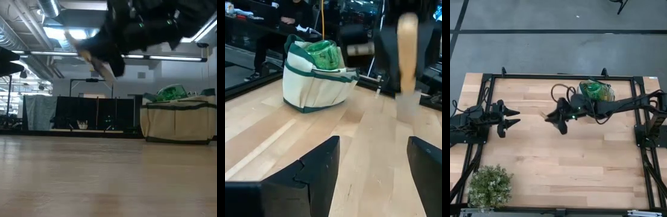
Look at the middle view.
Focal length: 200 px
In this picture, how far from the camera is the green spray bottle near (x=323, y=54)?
0.468 m

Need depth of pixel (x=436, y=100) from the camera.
0.719 m

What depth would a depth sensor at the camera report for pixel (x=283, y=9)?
2.389 m

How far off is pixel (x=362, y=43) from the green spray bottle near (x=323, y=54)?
0.208 m

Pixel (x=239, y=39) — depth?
3.598 m

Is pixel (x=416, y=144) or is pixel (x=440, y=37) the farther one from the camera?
pixel (x=440, y=37)

